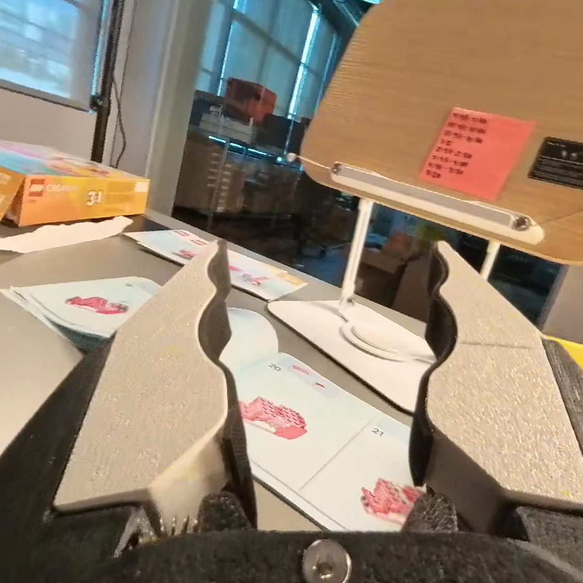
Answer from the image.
Pixel <9, 175> has a depth from the camera of four hundred eighty-one millimetres.
Checking the open instruction booklet at <317, 427> against the wooden book stand at <520, 117>, the farther from the camera turns out to be the wooden book stand.
The image puts the orange box at <24, 181> at a depth of four hundred eighty-two millimetres.
Pixel <545, 487> is at a depth of sixty millimetres.
Measured in 3D, the distance from the open instruction booklet at <317, 427> to the wooden book stand at <520, 117> is three hundred nineteen millimetres.
From the viewpoint of this photo, pixel <470, 117> is three hundred seventy-four millimetres away.
